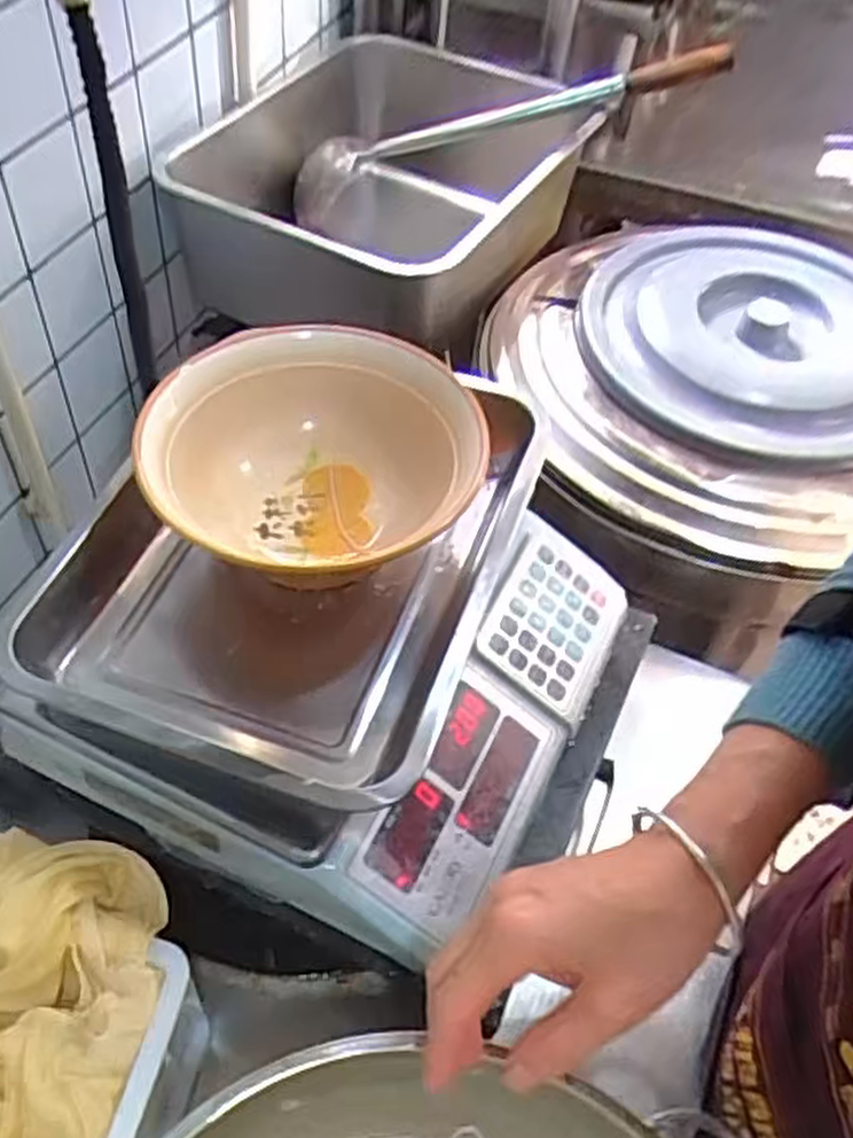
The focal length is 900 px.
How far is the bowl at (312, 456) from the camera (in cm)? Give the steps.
Edge pixels: (130, 450), (491, 450)
True size ≈ 23.2 cm
Size in pixels = 491 - 130 = 361 px
Distance from the camera = focal length × true size / size in pixels = 900 × 23.2 / 361 = 57.8 cm
